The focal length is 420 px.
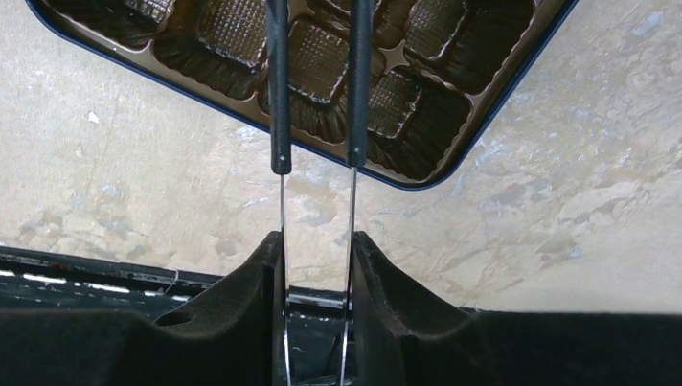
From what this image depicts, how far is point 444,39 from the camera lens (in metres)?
0.211

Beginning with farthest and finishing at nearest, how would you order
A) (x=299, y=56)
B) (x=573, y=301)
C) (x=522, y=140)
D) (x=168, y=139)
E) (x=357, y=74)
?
(x=573, y=301), (x=522, y=140), (x=168, y=139), (x=299, y=56), (x=357, y=74)

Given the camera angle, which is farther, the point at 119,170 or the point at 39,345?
the point at 119,170

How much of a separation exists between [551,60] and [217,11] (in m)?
0.175

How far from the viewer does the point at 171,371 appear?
43 millimetres

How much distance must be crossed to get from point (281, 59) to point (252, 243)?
0.524 feet

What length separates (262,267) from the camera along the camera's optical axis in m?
0.105

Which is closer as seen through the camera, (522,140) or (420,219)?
(522,140)

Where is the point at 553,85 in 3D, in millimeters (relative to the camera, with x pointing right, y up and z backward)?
(118, 60, -236)

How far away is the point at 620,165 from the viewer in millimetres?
265

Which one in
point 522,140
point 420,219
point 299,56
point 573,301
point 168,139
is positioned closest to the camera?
point 299,56

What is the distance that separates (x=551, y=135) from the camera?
25.1 centimetres

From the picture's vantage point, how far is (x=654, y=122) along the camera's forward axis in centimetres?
25.3

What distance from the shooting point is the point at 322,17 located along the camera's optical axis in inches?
7.67

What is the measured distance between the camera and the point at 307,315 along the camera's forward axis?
0.297m

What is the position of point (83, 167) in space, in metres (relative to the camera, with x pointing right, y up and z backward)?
(-0.147, 0.015, -0.230)

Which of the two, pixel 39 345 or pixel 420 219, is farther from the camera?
pixel 420 219

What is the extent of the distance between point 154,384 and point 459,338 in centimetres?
3.0

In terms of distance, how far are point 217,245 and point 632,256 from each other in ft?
0.955

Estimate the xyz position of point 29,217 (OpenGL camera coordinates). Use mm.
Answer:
(-189, -15, -241)

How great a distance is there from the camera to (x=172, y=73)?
15.7cm

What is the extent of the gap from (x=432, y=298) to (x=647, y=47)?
228 mm

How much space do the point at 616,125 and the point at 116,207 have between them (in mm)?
302
